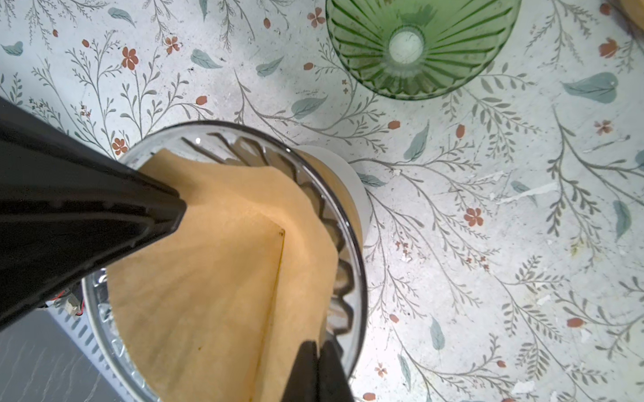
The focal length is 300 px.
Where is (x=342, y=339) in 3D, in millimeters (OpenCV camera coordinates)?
(6, 42, 99)

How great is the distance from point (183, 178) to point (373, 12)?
162 mm

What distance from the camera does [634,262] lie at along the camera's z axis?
0.215 metres

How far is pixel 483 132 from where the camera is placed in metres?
0.222

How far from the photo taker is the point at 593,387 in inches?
9.05

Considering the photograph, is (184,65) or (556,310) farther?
(184,65)

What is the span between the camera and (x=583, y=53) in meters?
0.204

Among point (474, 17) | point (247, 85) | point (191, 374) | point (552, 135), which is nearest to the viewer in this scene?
point (191, 374)

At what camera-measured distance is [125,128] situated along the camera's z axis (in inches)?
10.99

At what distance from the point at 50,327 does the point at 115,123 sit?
225mm

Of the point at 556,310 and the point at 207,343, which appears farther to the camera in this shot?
the point at 556,310

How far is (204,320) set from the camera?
5.26 inches

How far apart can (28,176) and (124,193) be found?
25 mm

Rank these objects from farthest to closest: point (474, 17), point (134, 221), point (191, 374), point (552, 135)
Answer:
1. point (552, 135)
2. point (474, 17)
3. point (191, 374)
4. point (134, 221)

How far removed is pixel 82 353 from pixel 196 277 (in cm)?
29.2

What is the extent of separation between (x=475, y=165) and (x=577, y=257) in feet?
0.311

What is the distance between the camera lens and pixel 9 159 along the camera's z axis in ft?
0.214

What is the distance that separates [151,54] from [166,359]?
25.2 cm

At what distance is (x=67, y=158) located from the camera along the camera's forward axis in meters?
0.084

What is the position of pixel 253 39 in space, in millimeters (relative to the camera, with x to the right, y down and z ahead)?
(-58, -128, 246)

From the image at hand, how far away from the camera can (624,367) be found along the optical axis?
22.4cm

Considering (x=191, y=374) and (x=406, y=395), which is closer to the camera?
(x=191, y=374)

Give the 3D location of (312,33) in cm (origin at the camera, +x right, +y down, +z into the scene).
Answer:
(-0.8, -12.8, 23.7)
